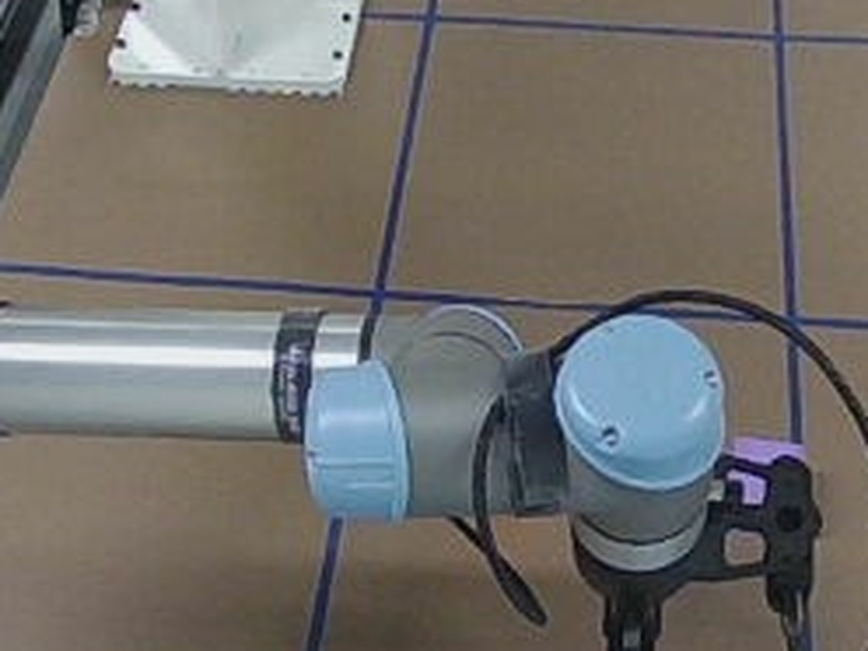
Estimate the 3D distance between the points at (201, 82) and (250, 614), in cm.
62.7
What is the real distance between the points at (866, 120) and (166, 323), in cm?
89.8
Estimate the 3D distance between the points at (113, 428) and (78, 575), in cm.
41.4
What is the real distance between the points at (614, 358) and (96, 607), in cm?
67.1
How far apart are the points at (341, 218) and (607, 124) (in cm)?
30.4
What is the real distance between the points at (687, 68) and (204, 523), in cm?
72.1
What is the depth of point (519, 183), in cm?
133.7
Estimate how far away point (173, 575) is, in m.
1.083
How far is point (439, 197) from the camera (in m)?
1.323
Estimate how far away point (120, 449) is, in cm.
115.5
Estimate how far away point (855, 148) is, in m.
1.367
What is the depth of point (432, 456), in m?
0.586
